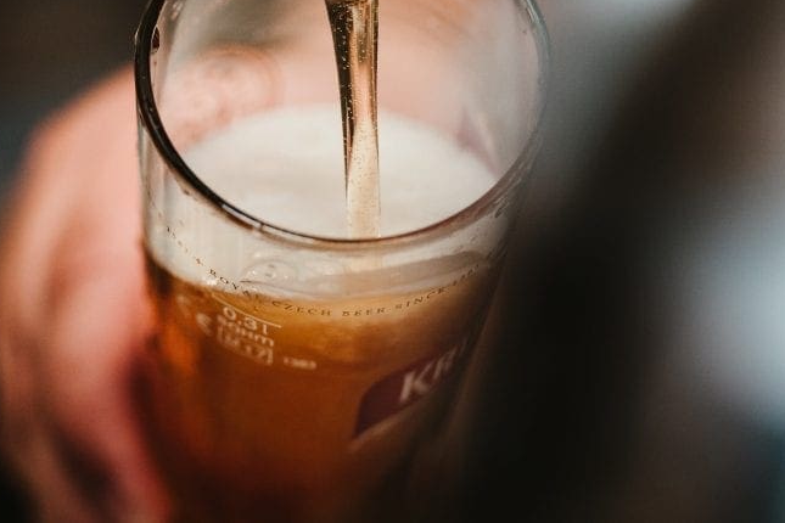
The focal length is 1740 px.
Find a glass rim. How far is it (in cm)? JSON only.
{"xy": [296, 236], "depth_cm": 29.6}
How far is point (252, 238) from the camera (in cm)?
30.1
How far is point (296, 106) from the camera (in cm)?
36.8
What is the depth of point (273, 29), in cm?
36.8
